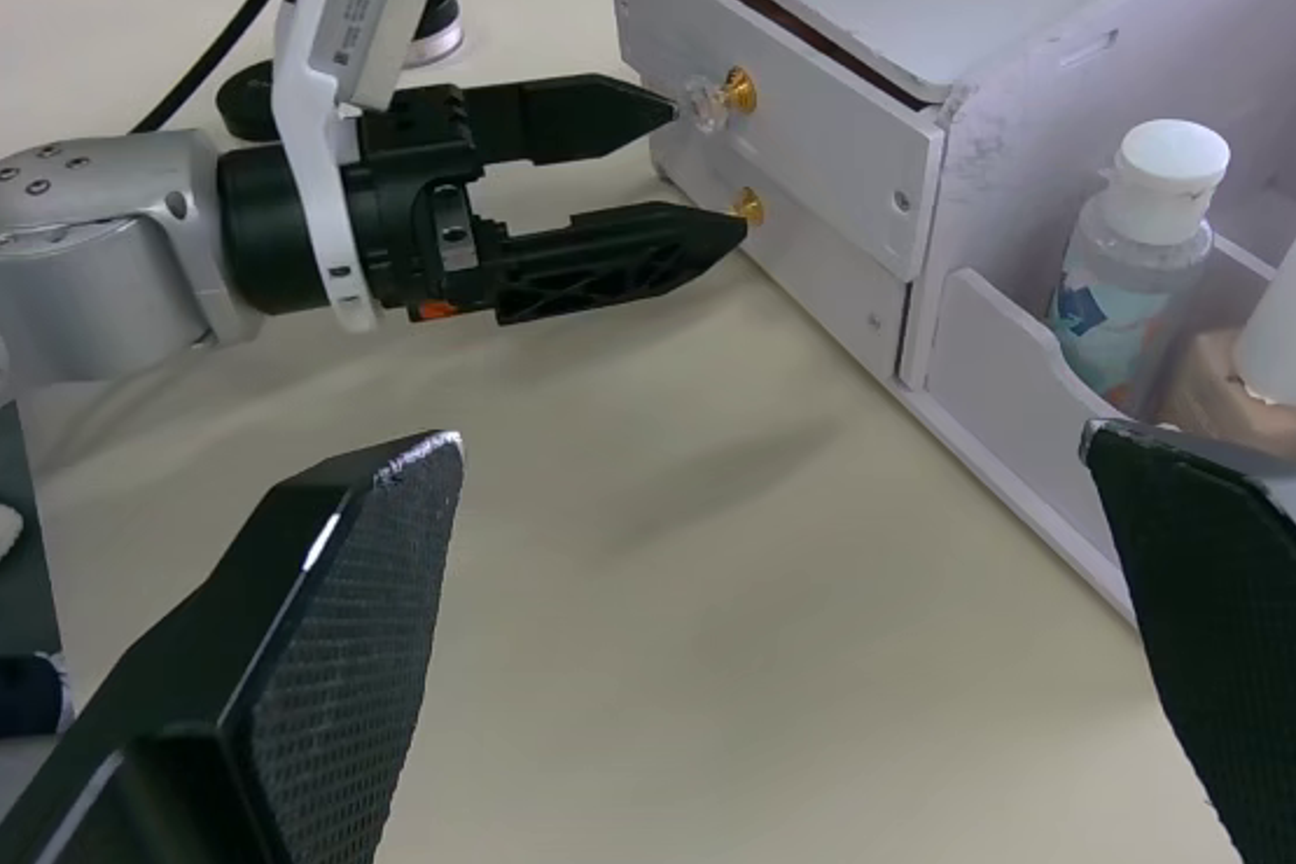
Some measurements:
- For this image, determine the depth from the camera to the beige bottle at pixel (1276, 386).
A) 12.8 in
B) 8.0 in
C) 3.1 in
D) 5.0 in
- B) 8.0 in
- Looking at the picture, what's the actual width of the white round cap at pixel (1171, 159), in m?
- 0.022 m
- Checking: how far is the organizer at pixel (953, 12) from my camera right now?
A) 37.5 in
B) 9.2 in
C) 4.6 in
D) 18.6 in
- B) 9.2 in
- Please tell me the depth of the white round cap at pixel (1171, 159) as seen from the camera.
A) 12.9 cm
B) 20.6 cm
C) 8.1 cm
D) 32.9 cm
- B) 20.6 cm
